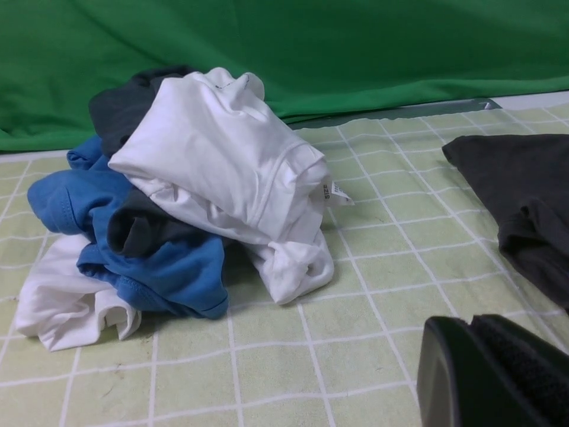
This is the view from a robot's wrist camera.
the tablecloth @ (380, 261) depth estimate ... 39.2 cm
the shirt @ (558, 208) z distance from camera ... 37.6 cm
the spot at pixel (138, 67) depth ... 59.6 cm
the spot at pixel (338, 342) to the shirt @ (558, 208) straight line ... 18.1 cm
range the spot at pixel (262, 176) to the tablecloth @ (380, 261) ... 10.7 cm
camera range to the spot at pixel (262, 176) ... 37.0 cm
front-most of the spot at pixel (488, 60), the spot at pixel (206, 331) ... the spot at pixel (206, 331)
